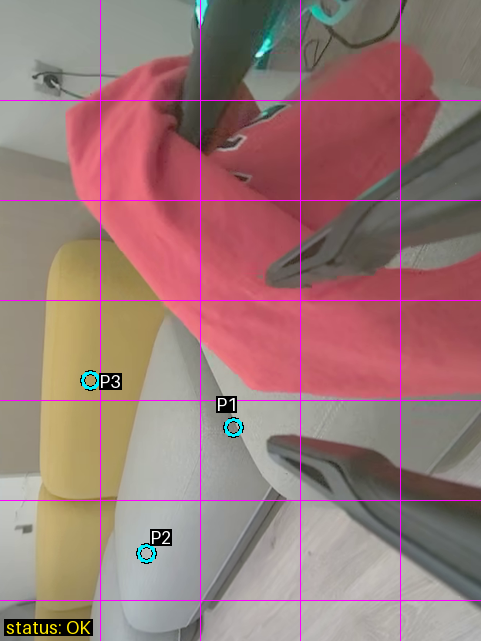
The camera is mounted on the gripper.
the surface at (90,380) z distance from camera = 4 ft.
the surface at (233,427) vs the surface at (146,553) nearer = The surface at (233,427).
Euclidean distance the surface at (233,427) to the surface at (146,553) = 2 ft.
